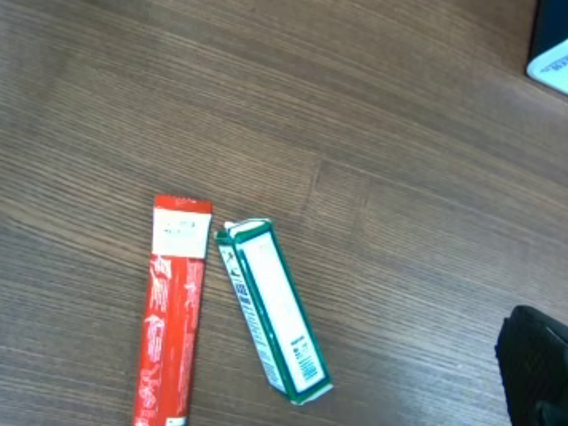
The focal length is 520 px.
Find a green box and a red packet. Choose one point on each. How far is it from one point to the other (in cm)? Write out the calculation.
Green box: pixel (292, 358), depth ≈ 26.8 cm
Red packet: pixel (182, 216), depth ≈ 28.9 cm
Difference in the image plane ≈ 9.3 cm
Depth difference = 28.9 − 26.8 = 2.1 cm
Total distance = √(difference in the image plane² + depth difference²) = √(9.3² + 2.1²) = 9.5 cm
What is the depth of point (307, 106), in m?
0.33
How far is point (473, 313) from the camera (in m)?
0.34
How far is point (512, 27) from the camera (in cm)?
38.8
